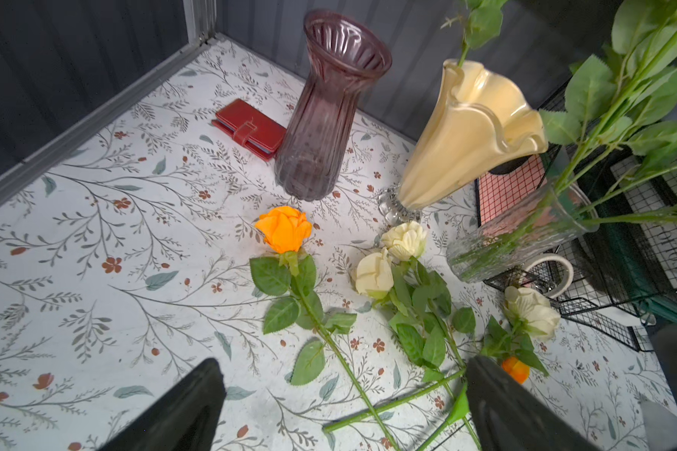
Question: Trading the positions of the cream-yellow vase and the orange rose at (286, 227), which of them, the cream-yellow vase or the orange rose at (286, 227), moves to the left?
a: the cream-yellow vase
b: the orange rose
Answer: a

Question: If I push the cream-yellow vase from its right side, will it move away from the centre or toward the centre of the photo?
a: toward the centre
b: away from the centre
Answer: a

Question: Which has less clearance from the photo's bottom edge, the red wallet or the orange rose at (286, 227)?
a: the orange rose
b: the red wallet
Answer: a

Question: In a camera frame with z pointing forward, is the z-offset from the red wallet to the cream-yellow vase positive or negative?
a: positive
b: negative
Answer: b

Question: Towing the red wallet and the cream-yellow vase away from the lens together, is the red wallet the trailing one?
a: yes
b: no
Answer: b

